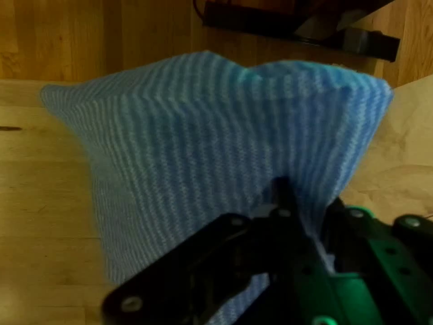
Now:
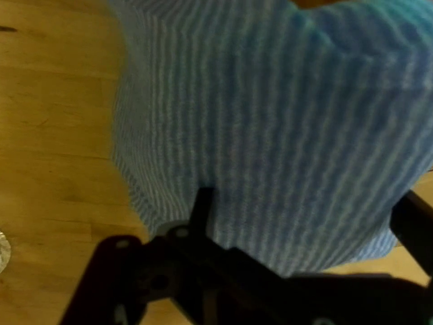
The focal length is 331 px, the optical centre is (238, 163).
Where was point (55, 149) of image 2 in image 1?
[51, 233]
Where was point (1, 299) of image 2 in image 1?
out of view
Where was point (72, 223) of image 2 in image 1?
[66, 308]
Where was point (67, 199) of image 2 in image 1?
[61, 282]
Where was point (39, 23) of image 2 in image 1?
[41, 121]
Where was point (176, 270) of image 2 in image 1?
on the gripper
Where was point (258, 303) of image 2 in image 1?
on the gripper
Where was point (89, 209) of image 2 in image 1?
[83, 291]
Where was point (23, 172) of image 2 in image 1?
[20, 259]
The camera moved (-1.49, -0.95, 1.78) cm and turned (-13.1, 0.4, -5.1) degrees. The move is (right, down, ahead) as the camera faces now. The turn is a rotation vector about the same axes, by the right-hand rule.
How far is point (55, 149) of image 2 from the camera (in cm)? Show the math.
Match in image 1: (51, 233)
Lens distortion: small
Corrected for the turn = (51, 233) rotated by (13.1, -0.4, 5.1) degrees = (49, 140)
Shift in y = 140 - 149 = -9 px, too small to triangulate
Depth ~ 28.3 cm
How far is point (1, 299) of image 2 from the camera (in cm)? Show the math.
Match in image 1: out of view, so can't triangulate
Depth ~ 35.3 cm
